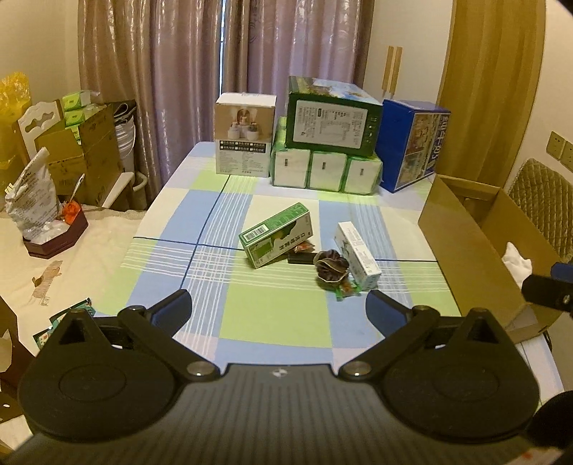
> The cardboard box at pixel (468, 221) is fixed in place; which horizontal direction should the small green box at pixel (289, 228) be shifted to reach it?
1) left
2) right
2
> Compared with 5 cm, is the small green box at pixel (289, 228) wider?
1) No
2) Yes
2
